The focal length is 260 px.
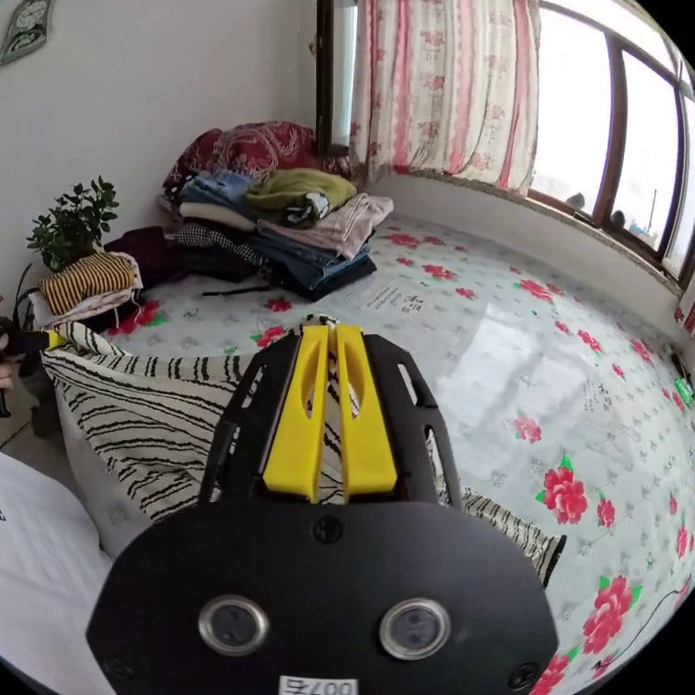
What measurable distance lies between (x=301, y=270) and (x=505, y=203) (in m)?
1.72

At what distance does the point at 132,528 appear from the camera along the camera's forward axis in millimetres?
319

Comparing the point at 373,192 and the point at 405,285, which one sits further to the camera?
the point at 373,192

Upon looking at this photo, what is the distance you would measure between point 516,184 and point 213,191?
6.670 feet

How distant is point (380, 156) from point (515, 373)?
193.0 centimetres

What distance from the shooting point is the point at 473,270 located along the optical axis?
1.41 m

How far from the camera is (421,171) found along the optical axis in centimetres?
176.3

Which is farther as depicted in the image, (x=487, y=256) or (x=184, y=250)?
(x=487, y=256)

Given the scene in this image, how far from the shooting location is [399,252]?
1.49m

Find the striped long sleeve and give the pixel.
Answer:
(151, 415)

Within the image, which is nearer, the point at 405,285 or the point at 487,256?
the point at 405,285

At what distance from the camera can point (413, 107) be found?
1.44 metres

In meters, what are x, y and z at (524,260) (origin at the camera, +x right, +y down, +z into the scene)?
(1.361, -0.624, 1.642)

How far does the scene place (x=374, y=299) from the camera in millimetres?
1066

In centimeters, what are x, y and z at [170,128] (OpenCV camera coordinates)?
(-121.7, -155.4, 111.8)

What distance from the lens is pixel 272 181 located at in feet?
2.85

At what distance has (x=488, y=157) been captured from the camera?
1.44 m

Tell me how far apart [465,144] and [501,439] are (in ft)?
6.59
